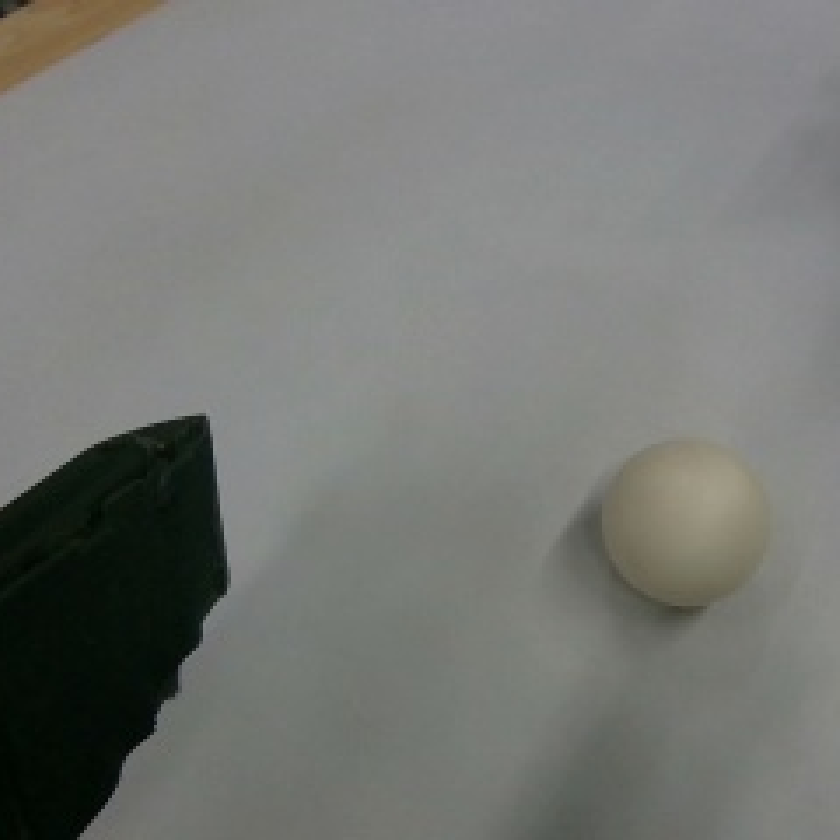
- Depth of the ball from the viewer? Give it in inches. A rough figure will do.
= 7
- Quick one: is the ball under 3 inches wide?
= yep
